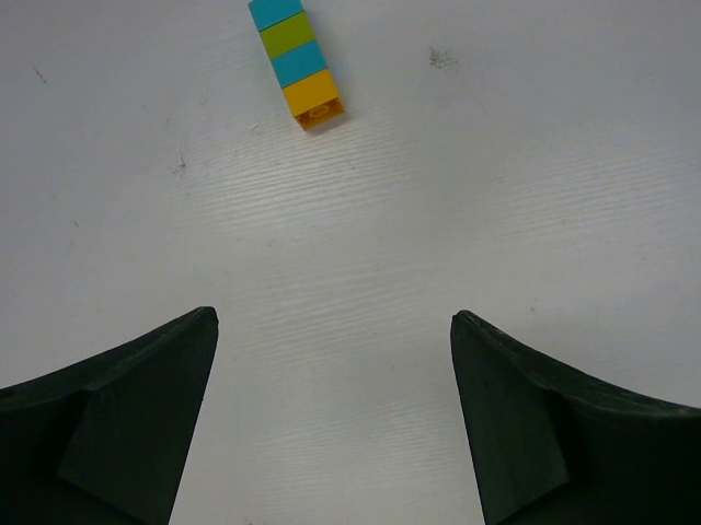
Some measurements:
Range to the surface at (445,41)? Estimated at 11.0 inches.
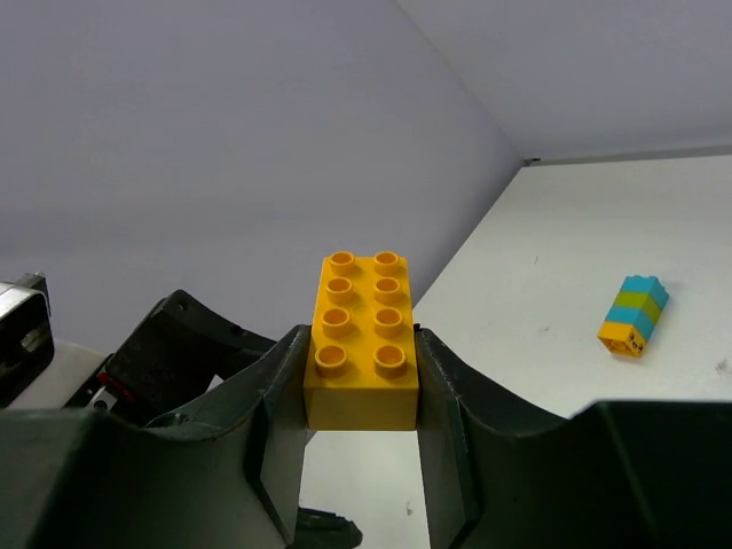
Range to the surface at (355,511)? Estimated at 23.3 inches.
